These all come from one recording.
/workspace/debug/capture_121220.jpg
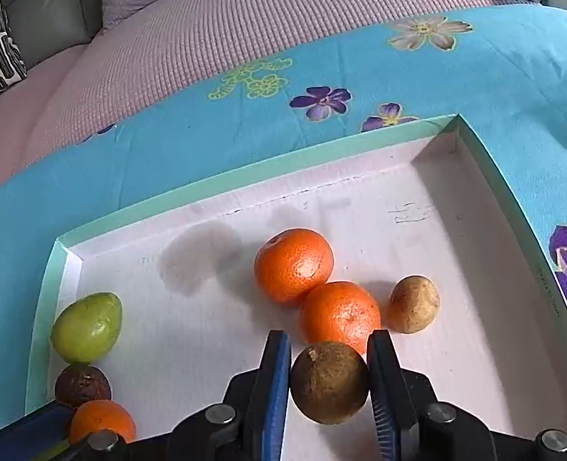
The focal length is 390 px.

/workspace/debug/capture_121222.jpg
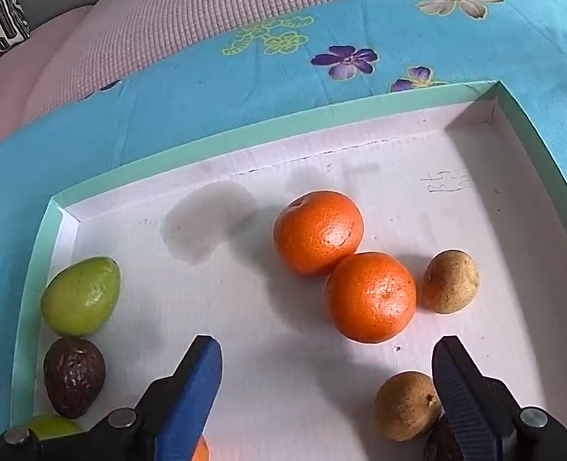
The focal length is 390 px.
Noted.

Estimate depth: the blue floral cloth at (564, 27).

approx. 22.0 cm

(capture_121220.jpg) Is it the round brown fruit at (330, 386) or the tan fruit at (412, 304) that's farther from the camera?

the tan fruit

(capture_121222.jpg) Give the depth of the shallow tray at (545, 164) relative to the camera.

approx. 14.5 cm

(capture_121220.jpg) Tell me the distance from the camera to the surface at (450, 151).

approx. 21.5 cm

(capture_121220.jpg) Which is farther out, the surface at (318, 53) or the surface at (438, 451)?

the surface at (318, 53)

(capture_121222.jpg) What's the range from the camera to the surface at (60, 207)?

approx. 22.9 cm

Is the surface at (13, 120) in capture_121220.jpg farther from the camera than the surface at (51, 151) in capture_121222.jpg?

yep

